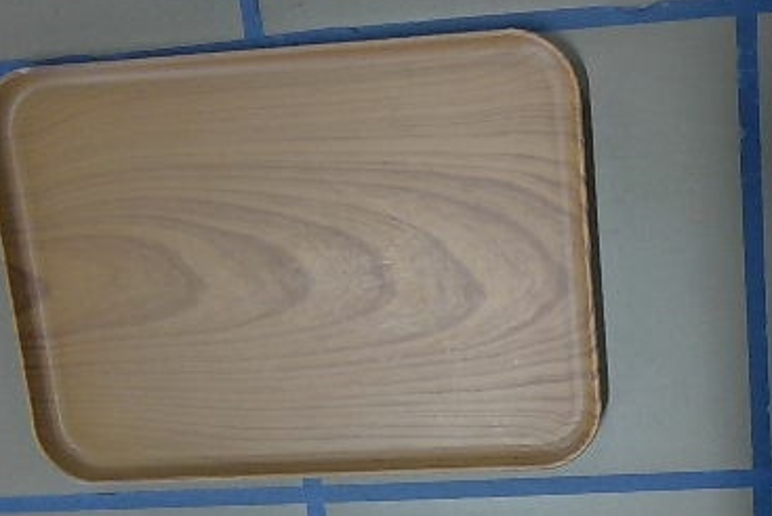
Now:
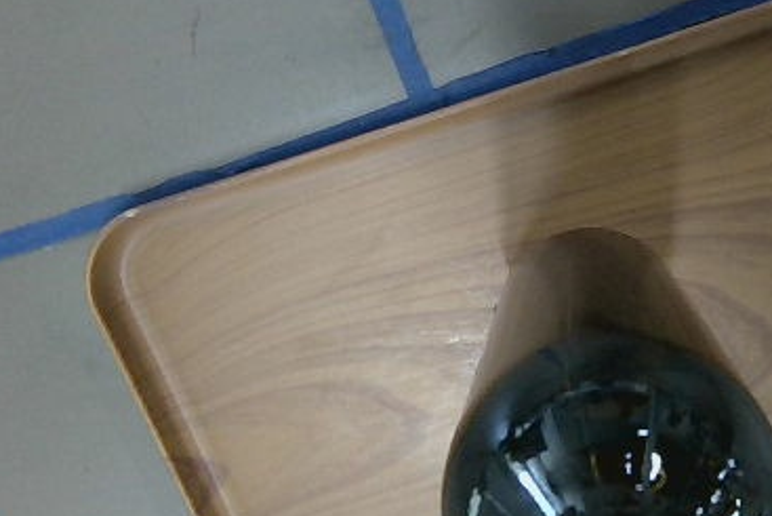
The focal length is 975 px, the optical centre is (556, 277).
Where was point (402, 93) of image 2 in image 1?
[241, 34]
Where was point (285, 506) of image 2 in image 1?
[84, 328]
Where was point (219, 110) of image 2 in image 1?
[109, 14]
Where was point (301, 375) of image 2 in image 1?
[120, 227]
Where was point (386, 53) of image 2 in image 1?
[235, 2]
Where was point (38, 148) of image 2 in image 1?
out of view
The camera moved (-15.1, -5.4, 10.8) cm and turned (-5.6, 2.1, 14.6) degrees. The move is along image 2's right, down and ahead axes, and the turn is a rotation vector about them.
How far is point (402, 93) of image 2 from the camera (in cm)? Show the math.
In image 1: (241, 34)
Lens distortion: small
Corrected for the turn = (241, 34) rotated by (5.6, -2.1, -14.6) degrees = (127, 24)
Disparity in x = 127 - 402 = -275 px
Pixels from centre = 127 - 556 = -429 px
Depth = (focal length * move right - pixels from centre * move ahead) / disparity = (975 * (-15.1) - (-429) * 10.8) / (-275) = (-14722.5 - (-4633.2)) / (-275) = -10089.3 / (-275) = 36.7 cm
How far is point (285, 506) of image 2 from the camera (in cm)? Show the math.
In image 1: (84, 328)
Lens distortion: small
Corrected for the turn = (84, 328) rotated by (5.6, -2.1, -14.6) degrees = (59, 357)
Disparity in x = 59 - 285 = -226 px
Pixels from centre = 59 - 556 = -497 px
Depth = (focal length * move right - pixels from centre * move ahead) / disparity = (975 * (-15.1) - (-497) * 10.8) / (-226) = (-14722.5 - (-5367.6)) / (-226) = -9354.9 / (-226) = 41.4 cm
